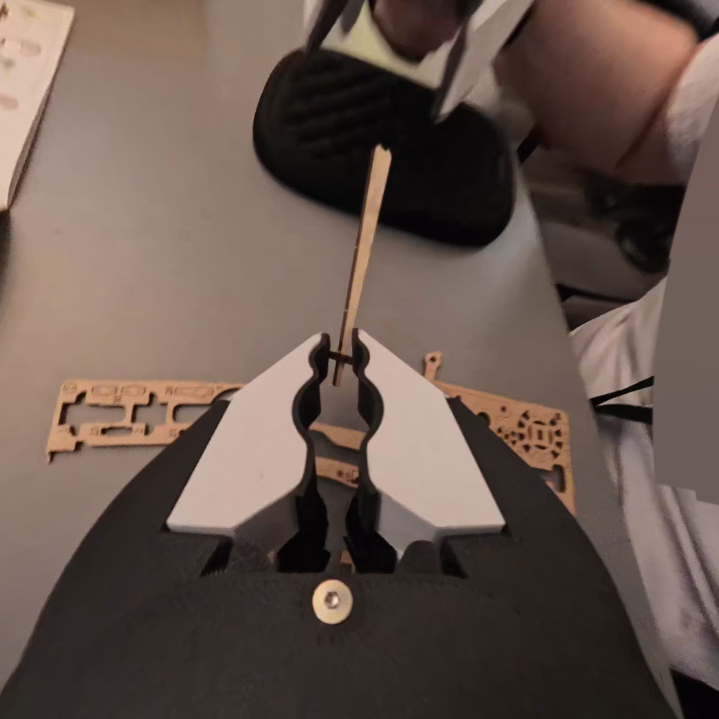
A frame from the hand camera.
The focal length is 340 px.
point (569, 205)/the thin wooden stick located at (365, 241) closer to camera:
the thin wooden stick located at (365, 241)
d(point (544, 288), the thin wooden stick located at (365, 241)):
6.5 inches
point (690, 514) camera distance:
9.0 inches
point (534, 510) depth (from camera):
2.7 inches
